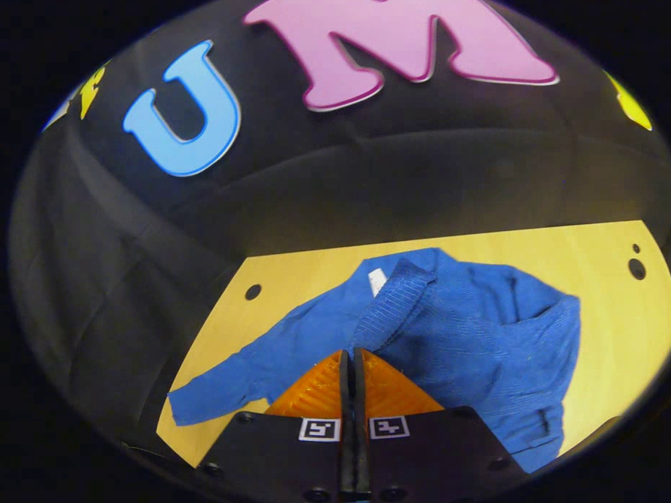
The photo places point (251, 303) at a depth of 53 cm.
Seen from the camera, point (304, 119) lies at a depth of 31 cm.
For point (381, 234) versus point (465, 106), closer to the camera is point (465, 106).
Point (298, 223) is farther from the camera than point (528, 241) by 19 cm.
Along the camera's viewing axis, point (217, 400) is 31 cm out.
